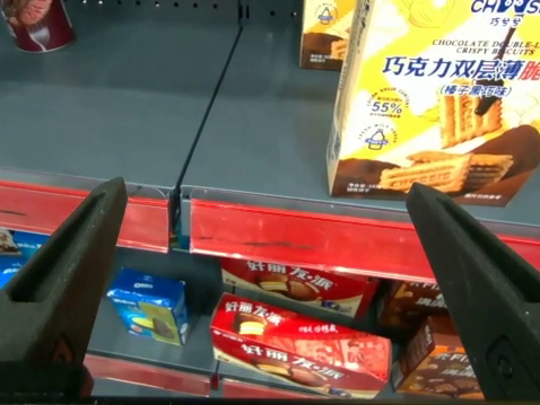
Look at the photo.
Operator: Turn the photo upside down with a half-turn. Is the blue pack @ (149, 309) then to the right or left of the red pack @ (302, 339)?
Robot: Right.
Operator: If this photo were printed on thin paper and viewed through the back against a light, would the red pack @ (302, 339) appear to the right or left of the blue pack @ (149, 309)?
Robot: Left.
